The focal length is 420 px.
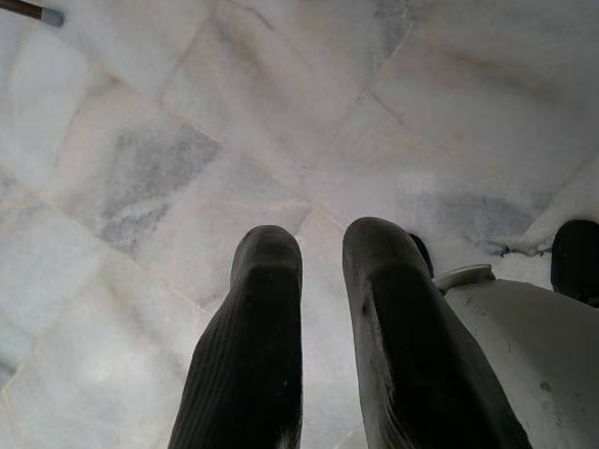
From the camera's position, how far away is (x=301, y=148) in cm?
66.6

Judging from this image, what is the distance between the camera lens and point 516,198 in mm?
619

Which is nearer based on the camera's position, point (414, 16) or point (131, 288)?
point (414, 16)

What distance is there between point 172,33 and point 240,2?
0.12 meters

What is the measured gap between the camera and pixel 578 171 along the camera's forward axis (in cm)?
60.5

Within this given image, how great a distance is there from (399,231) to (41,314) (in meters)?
0.84

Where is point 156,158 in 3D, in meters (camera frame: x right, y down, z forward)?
(-0.241, -0.112, 0.709)

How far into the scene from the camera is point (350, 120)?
0.65m

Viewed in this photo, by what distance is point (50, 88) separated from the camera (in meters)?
0.74

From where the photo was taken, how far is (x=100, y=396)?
755 mm

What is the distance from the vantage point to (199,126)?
69.3cm

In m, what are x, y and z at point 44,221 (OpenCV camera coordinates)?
(-0.461, -0.006, 0.755)

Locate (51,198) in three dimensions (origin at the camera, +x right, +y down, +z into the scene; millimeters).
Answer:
(-445, -46, 749)

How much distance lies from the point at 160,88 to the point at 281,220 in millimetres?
300

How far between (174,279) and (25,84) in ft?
1.46

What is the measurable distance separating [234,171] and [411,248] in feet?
2.03

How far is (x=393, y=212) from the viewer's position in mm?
650

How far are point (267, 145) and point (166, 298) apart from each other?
31.3 cm

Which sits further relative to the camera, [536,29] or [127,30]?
[127,30]

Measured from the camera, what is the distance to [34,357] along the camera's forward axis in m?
0.78

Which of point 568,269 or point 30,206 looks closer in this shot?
point 568,269
